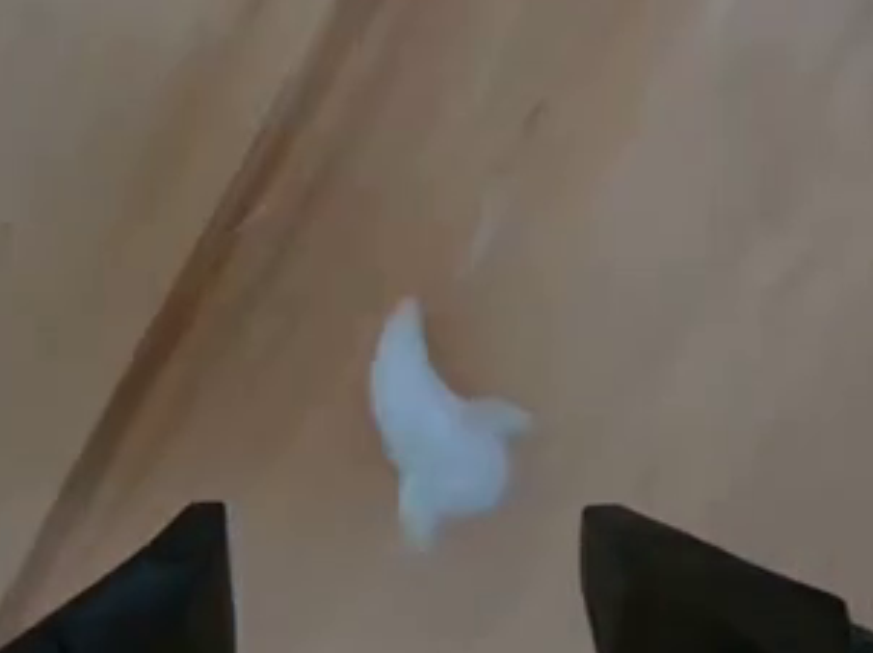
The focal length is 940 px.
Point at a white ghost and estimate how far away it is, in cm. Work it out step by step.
Position in the image: (446, 431)
Edges: (371, 378), (496, 503)
Size in pixels = √((496 - 371)² + (503 - 378)²) = 177 px
True size ≈ 2.9 cm
Depth = focal length · true size / size in pixels = 940 · 2.9 / 177 = 15.4 cm
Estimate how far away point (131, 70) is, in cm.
12.5
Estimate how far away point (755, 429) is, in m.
0.152
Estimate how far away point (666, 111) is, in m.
0.137
